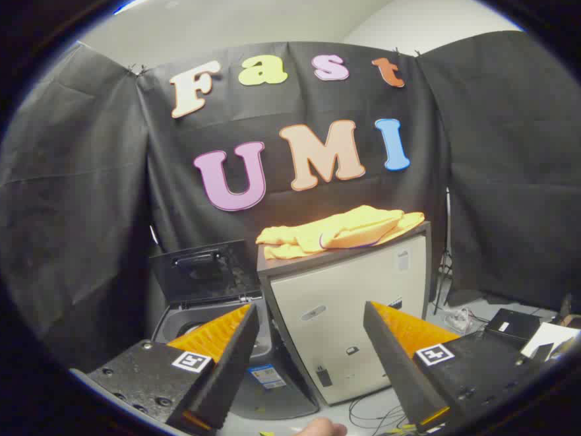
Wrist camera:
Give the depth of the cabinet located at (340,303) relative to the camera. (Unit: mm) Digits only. 396
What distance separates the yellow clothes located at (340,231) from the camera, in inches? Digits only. 14.7
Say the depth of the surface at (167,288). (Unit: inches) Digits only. 24.3
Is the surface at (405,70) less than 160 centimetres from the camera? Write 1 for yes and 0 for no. 1
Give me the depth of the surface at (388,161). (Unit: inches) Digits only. 35.0
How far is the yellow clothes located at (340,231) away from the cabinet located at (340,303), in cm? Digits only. 17.0
